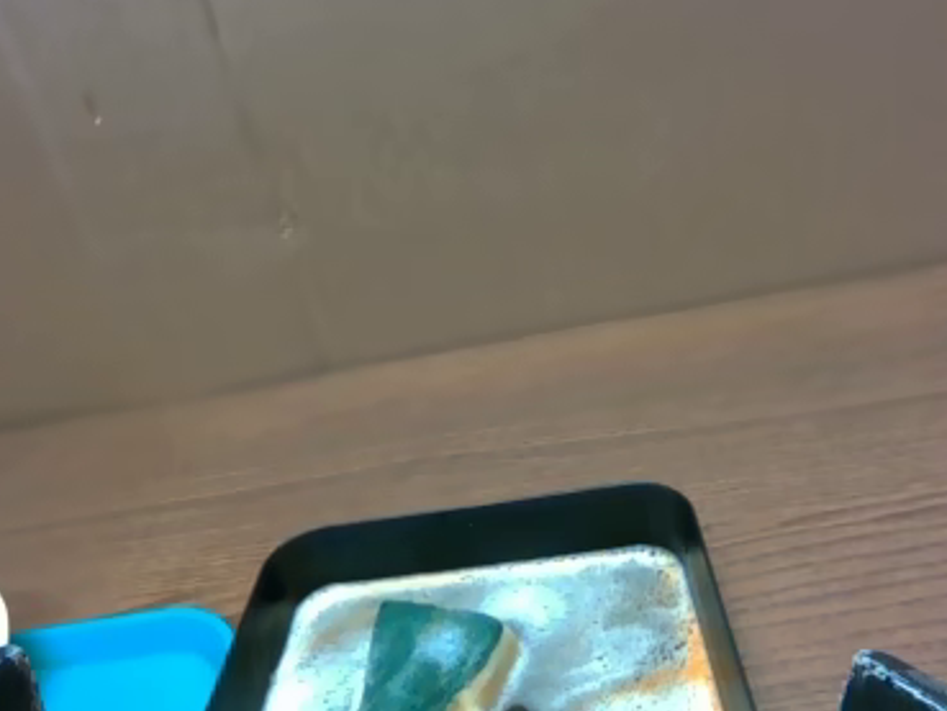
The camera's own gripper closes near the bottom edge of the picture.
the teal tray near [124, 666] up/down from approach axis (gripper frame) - 8.2 in down.
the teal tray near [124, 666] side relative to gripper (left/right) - Left.
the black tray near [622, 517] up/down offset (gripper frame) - 5.1 in down.
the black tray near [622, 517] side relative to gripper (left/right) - Right.
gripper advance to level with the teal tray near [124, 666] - 8.9 in.
